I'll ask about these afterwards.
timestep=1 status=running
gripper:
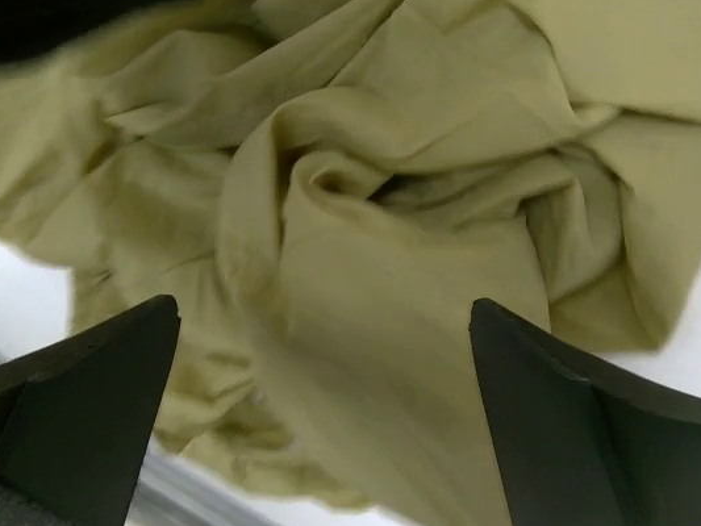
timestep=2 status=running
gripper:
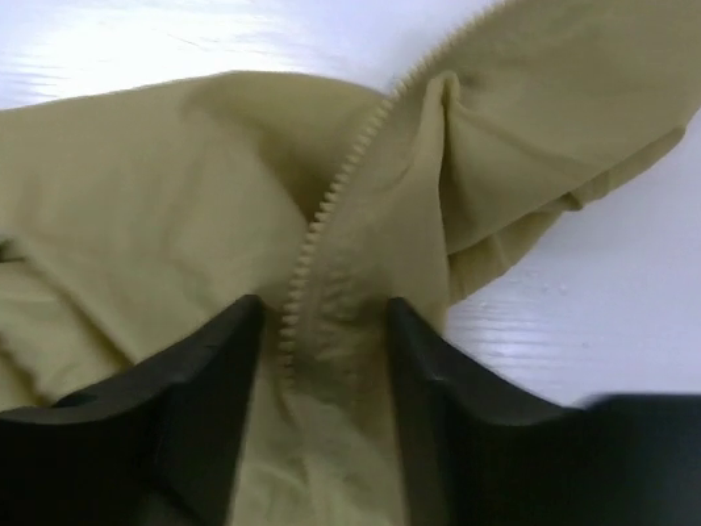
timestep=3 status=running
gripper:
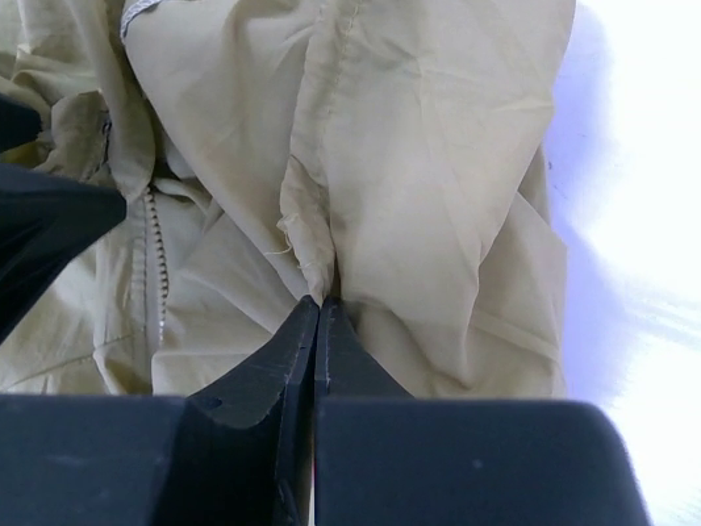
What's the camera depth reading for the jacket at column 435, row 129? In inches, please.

5.2 inches

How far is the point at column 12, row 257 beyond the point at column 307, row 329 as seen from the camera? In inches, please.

1.1 inches

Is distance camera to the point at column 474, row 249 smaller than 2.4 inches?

no

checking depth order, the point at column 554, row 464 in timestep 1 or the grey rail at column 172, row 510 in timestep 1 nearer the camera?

the point at column 554, row 464 in timestep 1

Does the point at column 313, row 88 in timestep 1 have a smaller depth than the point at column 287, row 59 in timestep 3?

no

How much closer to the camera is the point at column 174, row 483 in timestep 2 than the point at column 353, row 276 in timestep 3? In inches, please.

2.6 inches

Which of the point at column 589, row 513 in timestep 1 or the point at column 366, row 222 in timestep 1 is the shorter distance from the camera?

the point at column 589, row 513 in timestep 1

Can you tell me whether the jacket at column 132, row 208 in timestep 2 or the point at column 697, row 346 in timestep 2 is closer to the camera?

the jacket at column 132, row 208 in timestep 2

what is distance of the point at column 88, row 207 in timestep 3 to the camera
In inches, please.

6.4 inches

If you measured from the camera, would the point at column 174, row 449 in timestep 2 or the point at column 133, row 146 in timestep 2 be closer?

the point at column 174, row 449 in timestep 2

